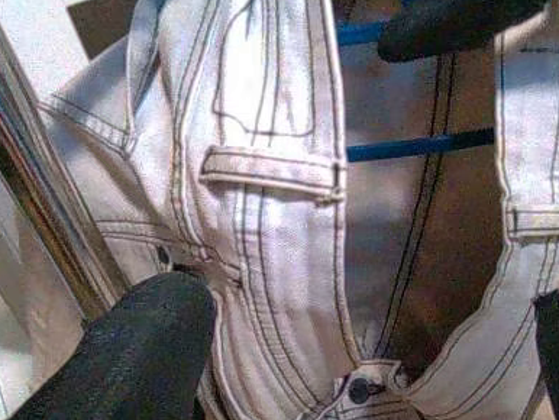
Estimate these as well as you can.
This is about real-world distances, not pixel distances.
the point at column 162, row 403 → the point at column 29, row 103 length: 12.5cm
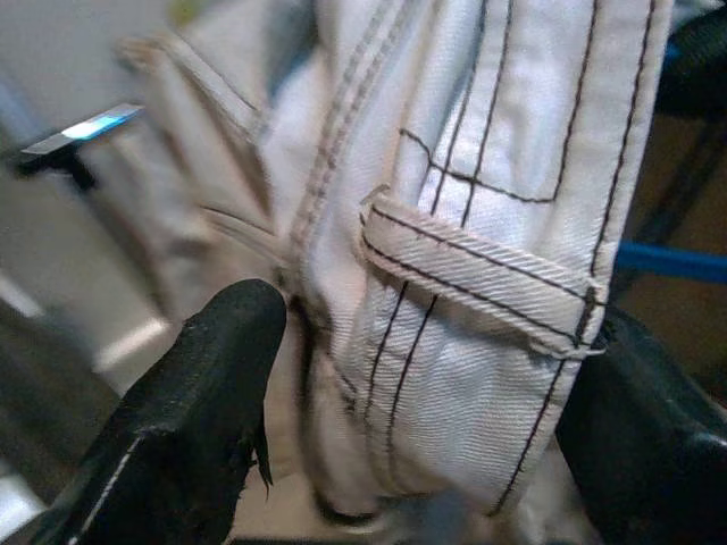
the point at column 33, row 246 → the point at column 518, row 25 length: 100.2cm
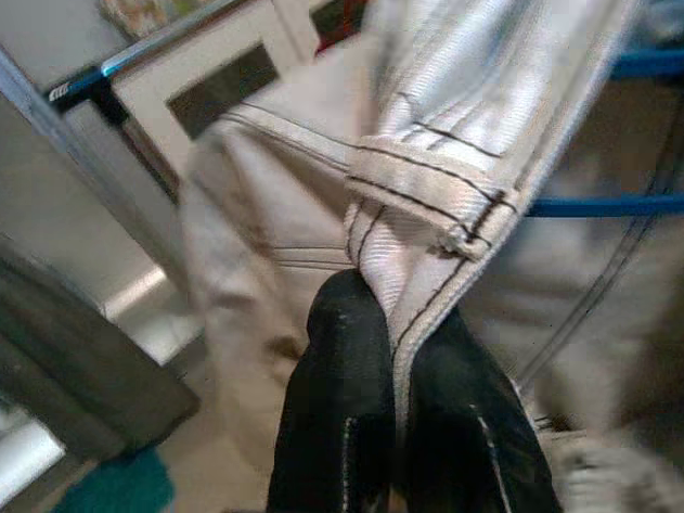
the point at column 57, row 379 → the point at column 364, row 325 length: 107.8cm
